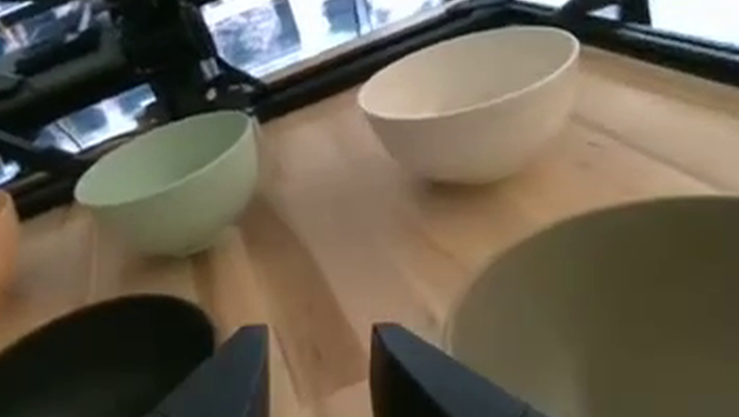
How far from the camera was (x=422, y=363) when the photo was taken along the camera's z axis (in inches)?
3.56

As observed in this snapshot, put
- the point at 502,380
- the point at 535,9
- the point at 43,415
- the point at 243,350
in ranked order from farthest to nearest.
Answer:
the point at 535,9 > the point at 43,415 > the point at 502,380 > the point at 243,350

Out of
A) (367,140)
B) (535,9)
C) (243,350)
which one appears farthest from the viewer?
(535,9)

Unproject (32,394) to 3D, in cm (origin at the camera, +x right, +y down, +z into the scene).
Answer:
(-18.1, 10.0, 34.1)

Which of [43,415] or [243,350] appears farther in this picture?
[43,415]

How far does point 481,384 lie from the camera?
8.5 centimetres

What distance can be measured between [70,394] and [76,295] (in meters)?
0.182

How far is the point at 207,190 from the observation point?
0.481 metres

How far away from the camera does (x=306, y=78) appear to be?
798 millimetres

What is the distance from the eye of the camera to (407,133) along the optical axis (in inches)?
18.24

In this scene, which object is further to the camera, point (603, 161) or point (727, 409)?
point (603, 161)

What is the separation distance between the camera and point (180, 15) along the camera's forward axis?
2.165ft

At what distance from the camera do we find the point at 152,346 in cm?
34.7

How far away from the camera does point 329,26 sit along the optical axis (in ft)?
11.371

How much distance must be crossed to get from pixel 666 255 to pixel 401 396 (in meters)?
0.241

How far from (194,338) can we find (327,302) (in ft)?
0.378

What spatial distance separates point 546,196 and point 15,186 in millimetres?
586

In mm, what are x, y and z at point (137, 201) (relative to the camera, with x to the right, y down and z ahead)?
(-164, -5, 465)

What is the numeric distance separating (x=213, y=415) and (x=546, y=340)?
246 millimetres

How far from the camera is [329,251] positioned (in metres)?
0.479

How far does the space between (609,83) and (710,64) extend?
0.236ft

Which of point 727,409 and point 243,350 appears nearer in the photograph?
point 243,350

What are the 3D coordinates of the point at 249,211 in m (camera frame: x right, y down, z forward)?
(-0.102, 0.003, 0.568)
